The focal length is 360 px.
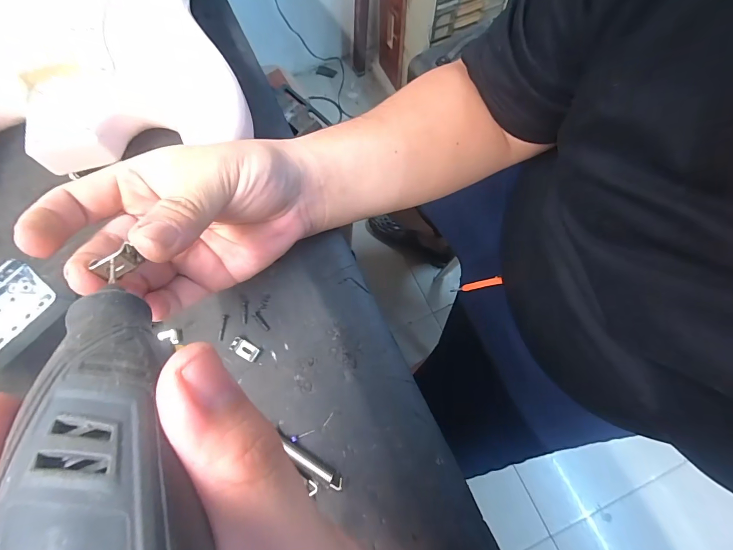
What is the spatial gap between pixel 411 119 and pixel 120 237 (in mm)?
230

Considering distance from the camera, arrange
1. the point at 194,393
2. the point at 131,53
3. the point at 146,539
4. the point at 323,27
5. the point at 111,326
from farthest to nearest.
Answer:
1. the point at 323,27
2. the point at 131,53
3. the point at 111,326
4. the point at 194,393
5. the point at 146,539

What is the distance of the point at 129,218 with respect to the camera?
0.675ft

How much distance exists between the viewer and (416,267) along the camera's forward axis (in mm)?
1069

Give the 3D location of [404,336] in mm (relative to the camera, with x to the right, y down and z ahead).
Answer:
(107, 174, 1008)

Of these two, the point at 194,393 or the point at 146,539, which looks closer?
the point at 146,539

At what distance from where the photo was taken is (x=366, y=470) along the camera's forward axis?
239 millimetres

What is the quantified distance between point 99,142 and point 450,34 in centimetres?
107.0

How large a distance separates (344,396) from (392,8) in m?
1.188

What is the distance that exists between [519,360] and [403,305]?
57.0 cm

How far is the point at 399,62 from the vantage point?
46.51 inches

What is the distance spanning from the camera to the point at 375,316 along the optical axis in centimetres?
27.5

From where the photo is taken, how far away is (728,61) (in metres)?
0.163

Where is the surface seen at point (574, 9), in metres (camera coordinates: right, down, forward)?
(0.127, -0.162, 0.218)

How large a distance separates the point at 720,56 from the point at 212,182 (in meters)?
0.252

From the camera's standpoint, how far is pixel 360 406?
9.84 inches

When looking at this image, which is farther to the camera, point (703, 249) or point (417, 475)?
point (417, 475)

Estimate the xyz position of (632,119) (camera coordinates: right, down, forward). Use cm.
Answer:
(15.1, -8.8, 20.2)

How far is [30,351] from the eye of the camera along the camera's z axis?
269mm

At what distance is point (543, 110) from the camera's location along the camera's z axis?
287mm

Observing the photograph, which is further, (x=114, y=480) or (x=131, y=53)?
(x=131, y=53)

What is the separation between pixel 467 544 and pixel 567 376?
0.696 feet

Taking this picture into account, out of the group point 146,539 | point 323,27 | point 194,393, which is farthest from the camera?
point 323,27
